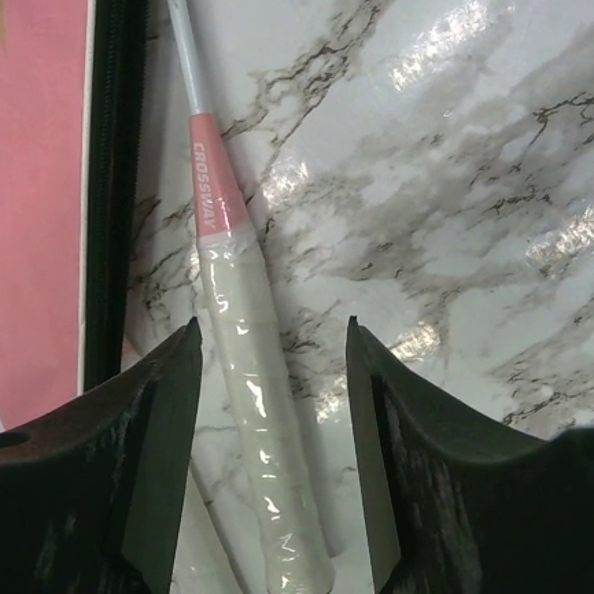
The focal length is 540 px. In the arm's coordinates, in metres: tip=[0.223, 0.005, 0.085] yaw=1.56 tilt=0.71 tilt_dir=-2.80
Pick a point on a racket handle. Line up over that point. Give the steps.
Racket handle: pixel (250, 402)
Where the gripper would land: (332, 279)
Gap right in the picture ≈ -0.028 m
Gap up in the picture ≈ -0.048 m
Picture right, in the arm's axes = (cos(yaw), sin(yaw)) = (cos(1.56), sin(1.56)) = (0.011, 1.000)
Picture up, in the arm's axes = (-sin(yaw), cos(yaw)) = (-1.000, 0.011)
Move = gap right × picture right + gap up × picture up = -0.028 × (0.011, 1.000) + (-0.048) × (-1.000, 0.011) = (0.048, -0.029) m
Goal = tip + move = (0.223, 0.005) + (0.048, -0.029) = (0.271, -0.024) m
Distance to move = √(0.048² + (-0.029)²) = 0.056 m
Lined up before the move (within 0.02 m)? 0.056 ≥ 0.02, so no
